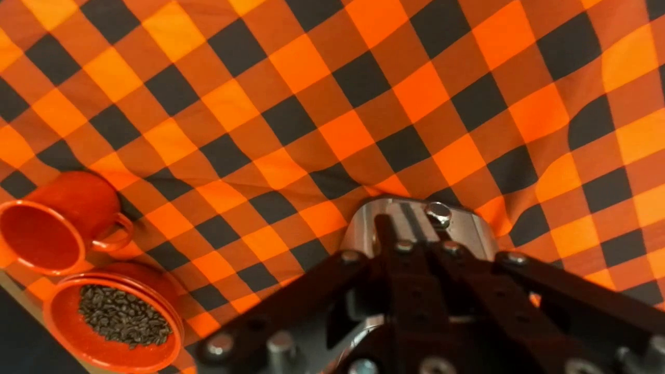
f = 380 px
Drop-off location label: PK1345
Say how far the spot at (439, 213) is from the surface at (333, 217). I need it in metres.
0.124

what is distance of the surface at (582, 32) to the camera
I need it in metres.
0.314

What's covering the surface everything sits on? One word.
Tablecloth

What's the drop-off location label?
The drop-off location label is PK1345.

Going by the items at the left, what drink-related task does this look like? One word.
Coffee

I'd like the distance from the camera to the spot at (439, 213). I need it in metres.
0.352

Which of the surface at (537, 232) and the surface at (506, 51) is the camera farther from?
surface at (537, 232)

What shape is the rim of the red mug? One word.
Round

